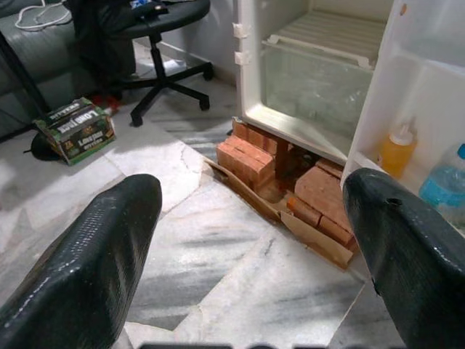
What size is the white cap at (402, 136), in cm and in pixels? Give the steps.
Actual size ≈ 3.4 cm
Edges: (397, 129), (409, 145)
Size in the image = √((409 - 397)² + (145 - 129)²) = 20 px
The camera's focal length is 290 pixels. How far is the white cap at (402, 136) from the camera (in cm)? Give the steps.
Depth = focal length × actual size / size in the image = 290 × 3.4 / 20 = 49.3 cm
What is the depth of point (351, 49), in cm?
70.9
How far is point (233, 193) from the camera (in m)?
1.013
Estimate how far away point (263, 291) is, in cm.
77.7
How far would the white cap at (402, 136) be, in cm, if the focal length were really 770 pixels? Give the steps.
Depth = focal length × actual size / size in the image = 770 × 3.4 / 20 = 130.9 cm
